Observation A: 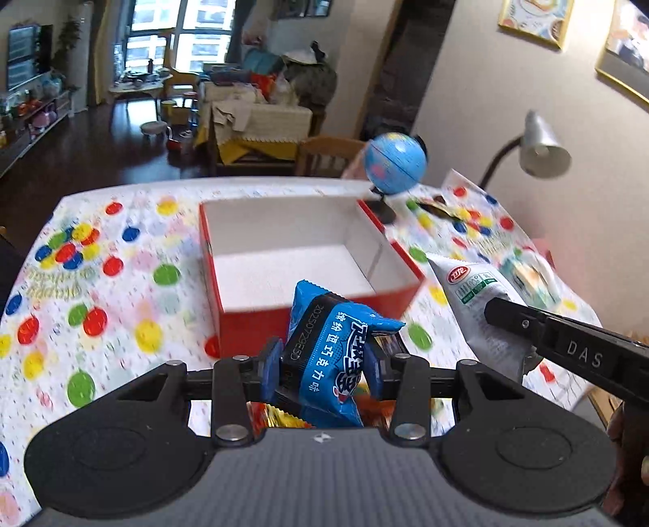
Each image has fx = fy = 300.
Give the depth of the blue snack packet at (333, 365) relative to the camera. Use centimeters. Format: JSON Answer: {"estimate_cm": 12.6}
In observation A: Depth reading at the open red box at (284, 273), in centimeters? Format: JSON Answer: {"estimate_cm": 49.1}
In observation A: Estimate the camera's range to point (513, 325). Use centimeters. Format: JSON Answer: {"estimate_cm": 16.9}
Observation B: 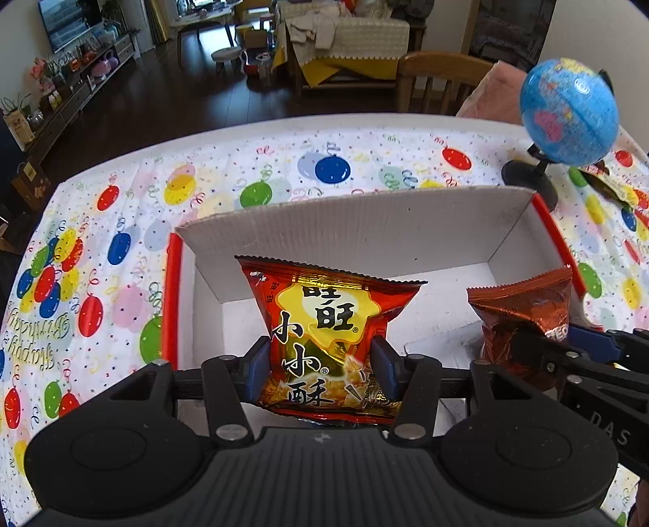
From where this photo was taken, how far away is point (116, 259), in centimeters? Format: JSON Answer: {"estimate_cm": 28.6}
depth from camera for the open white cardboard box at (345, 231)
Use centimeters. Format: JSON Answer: {"estimate_cm": 20.9}
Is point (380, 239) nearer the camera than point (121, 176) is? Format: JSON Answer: {"estimate": true}
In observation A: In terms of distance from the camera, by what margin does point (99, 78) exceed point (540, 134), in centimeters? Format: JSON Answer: {"estimate_cm": 229.6}
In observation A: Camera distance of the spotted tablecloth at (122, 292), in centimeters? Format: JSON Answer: {"estimate_cm": 37.8}
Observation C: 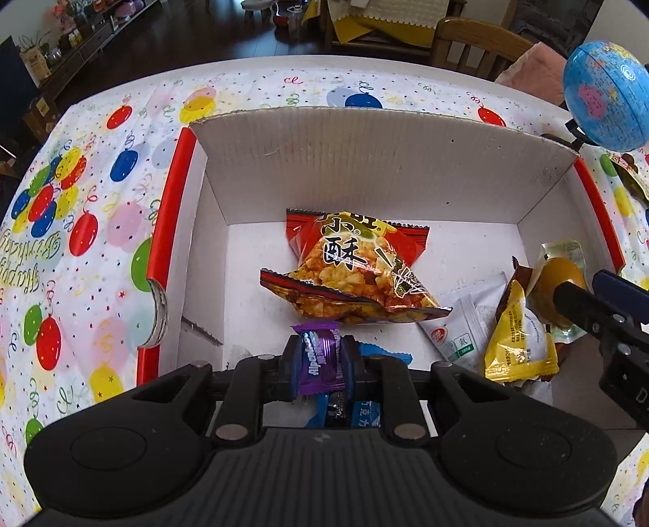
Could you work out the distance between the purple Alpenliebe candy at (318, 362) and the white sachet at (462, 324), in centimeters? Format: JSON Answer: {"estimate_cm": 9.7}
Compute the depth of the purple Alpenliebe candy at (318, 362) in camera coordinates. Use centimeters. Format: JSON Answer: {"estimate_cm": 13.9}
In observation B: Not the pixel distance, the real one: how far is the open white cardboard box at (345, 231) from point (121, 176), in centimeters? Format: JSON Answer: {"estimate_cm": 36.0}
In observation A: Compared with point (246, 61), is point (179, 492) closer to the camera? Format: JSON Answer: {"estimate": true}
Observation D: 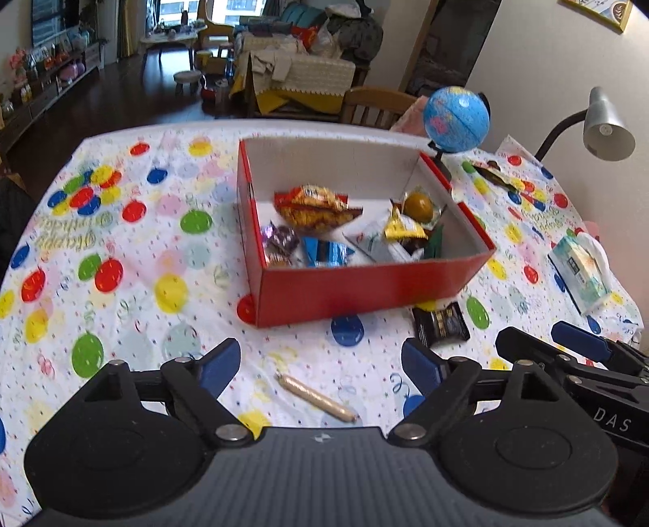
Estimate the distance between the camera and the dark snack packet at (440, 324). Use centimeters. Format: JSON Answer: {"estimate_cm": 33.0}
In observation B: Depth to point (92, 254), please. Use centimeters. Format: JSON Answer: {"estimate_cm": 29.1}
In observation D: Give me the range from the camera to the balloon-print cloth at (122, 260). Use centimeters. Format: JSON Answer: {"estimate_cm": 31.5}
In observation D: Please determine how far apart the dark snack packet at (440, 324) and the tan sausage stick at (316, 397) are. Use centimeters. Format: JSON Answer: {"estimate_cm": 16.5}
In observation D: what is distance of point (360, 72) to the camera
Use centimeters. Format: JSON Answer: {"estimate_cm": 177.6}
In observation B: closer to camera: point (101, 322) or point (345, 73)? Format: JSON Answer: {"estimate": "point (101, 322)"}
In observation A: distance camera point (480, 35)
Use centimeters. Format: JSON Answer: {"estimate_cm": 81.1}
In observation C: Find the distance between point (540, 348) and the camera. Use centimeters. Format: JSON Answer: {"estimate_cm": 13.6}
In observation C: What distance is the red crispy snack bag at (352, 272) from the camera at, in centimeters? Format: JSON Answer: {"estimate_cm": 15.3}
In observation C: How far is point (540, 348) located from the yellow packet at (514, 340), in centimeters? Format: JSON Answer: {"estimate_cm": 1.9}
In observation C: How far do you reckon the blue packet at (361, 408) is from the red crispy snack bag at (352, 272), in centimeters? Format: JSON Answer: {"estimate_cm": 7.3}
